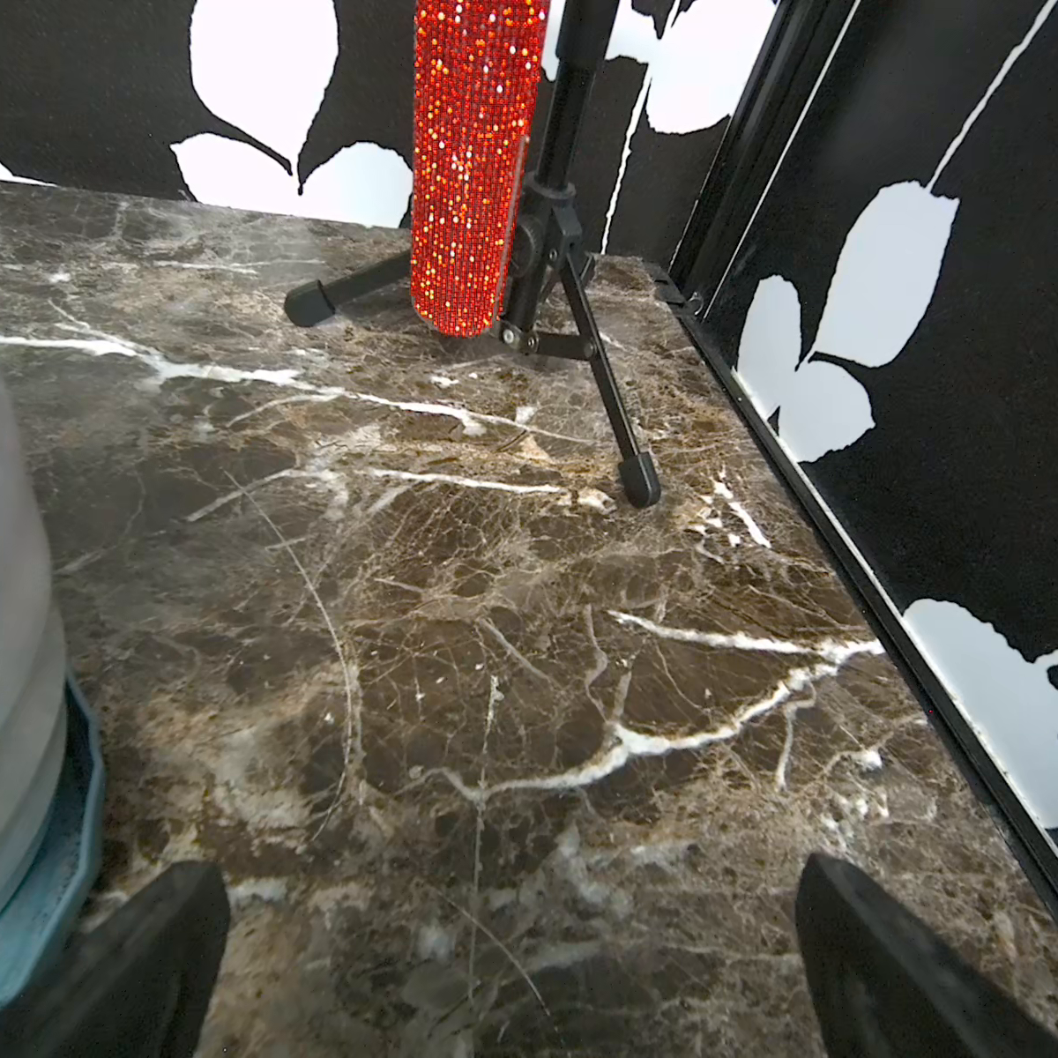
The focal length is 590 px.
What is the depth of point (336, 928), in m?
0.14
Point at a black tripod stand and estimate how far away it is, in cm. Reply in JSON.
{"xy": [549, 258], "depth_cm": 25.9}
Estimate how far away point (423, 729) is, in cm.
18.1
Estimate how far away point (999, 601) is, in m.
0.28
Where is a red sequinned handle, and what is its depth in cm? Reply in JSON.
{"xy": [479, 38], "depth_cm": 16.4}
